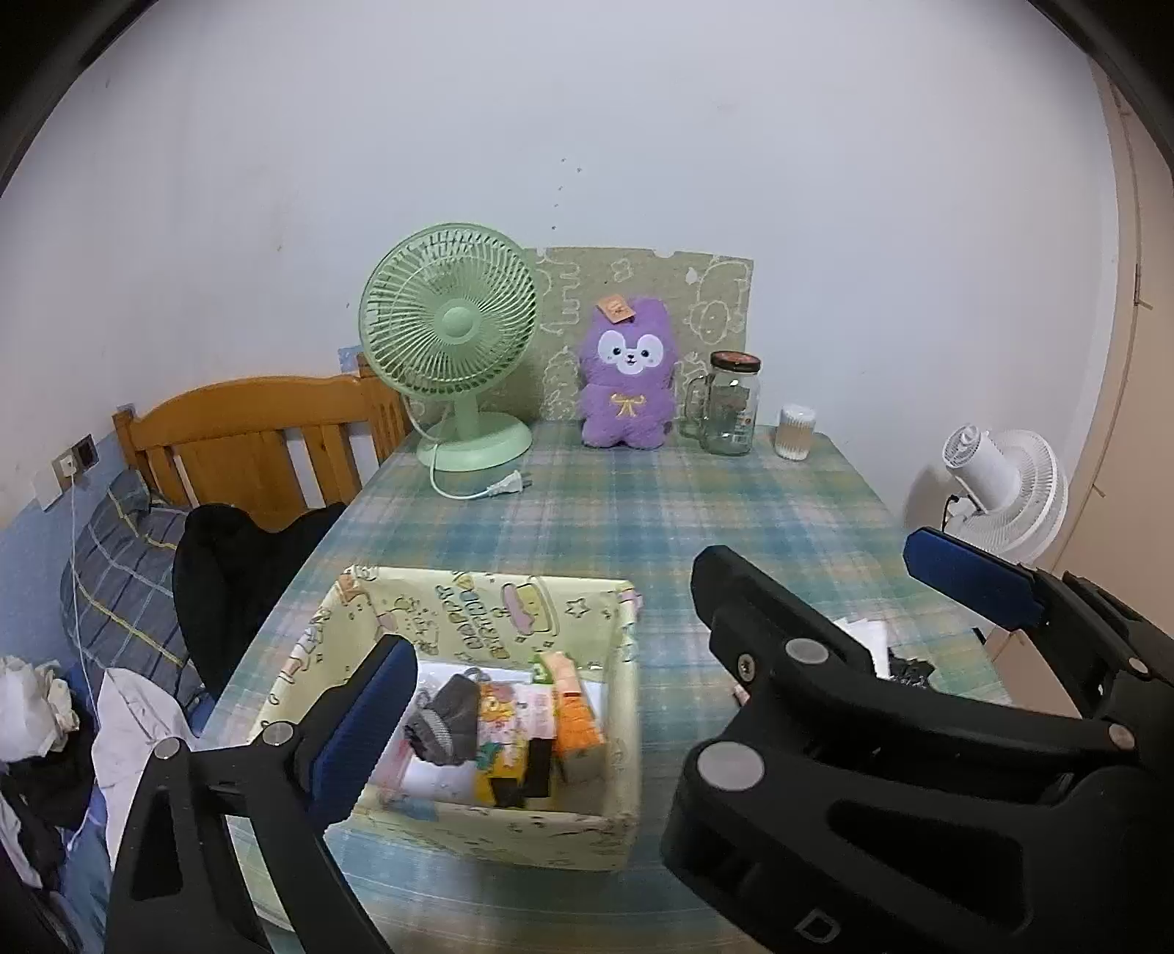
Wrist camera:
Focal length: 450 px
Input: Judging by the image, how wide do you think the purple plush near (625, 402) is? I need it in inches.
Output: 5.0
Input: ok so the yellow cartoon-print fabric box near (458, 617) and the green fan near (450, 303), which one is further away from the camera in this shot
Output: green fan
